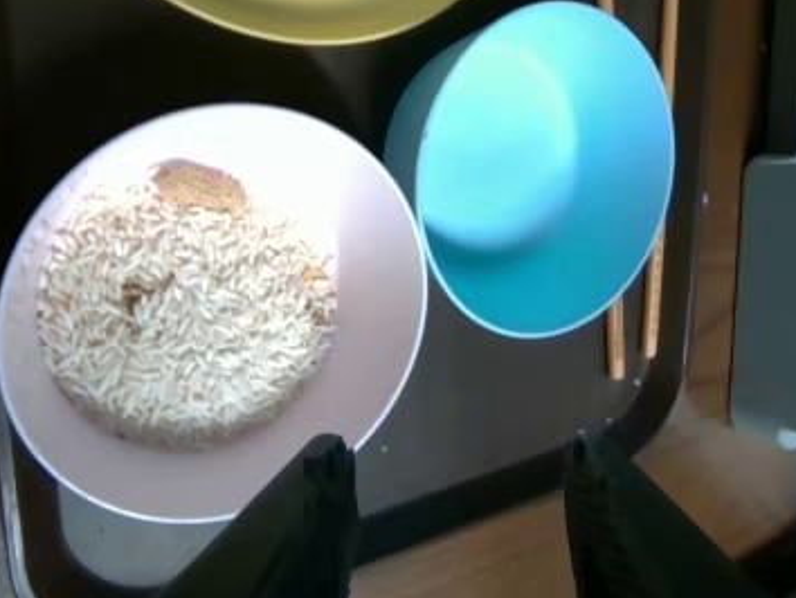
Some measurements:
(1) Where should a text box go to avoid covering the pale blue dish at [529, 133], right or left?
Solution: left
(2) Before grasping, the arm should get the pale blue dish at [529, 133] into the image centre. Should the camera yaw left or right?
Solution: right
